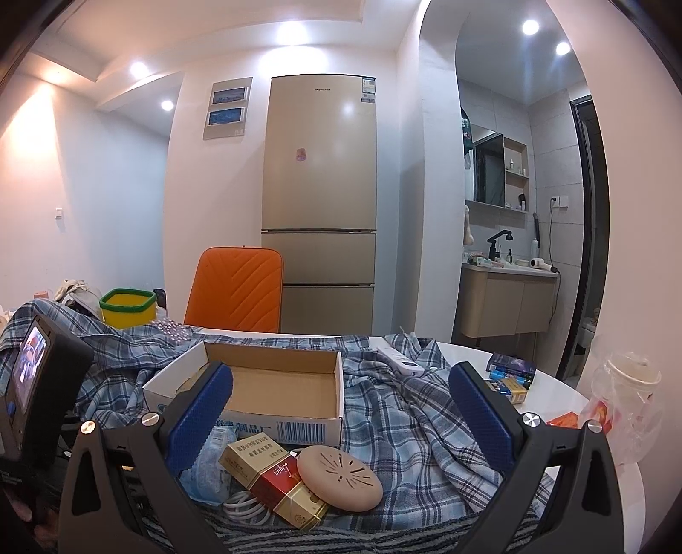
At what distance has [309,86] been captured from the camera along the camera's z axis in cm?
98.7

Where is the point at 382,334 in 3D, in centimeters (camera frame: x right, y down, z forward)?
(29.5, 33.1, 181.6)

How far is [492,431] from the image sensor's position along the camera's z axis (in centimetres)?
6.6

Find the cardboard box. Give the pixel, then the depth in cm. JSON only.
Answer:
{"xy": [273, 405], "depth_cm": 31.6}

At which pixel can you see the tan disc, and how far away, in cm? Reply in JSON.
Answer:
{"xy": [341, 477], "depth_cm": 17.2}

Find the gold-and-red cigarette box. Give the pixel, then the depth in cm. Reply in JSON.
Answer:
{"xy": [273, 482], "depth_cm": 14.5}

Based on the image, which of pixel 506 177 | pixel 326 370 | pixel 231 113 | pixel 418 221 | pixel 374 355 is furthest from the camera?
pixel 506 177

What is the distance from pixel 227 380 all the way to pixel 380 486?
0.574ft

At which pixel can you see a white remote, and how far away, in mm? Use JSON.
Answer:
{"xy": [401, 360], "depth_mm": 402}

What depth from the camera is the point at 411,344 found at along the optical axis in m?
0.501

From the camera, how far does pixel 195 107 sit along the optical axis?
138.6 cm

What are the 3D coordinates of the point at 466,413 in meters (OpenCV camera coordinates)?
(0.049, 0.049, 0.086)

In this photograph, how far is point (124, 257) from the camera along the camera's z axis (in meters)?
2.315

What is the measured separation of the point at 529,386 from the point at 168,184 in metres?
2.167

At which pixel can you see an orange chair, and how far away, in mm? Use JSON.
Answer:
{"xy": [237, 294], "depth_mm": 754}

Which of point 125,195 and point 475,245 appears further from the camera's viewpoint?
point 125,195

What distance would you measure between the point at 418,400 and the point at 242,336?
399 millimetres

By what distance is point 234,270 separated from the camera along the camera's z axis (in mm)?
763

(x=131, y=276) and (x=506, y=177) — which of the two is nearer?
(x=506, y=177)

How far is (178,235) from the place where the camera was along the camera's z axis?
5.222 feet

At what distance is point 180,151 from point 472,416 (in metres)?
2.112

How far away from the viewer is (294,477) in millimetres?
164
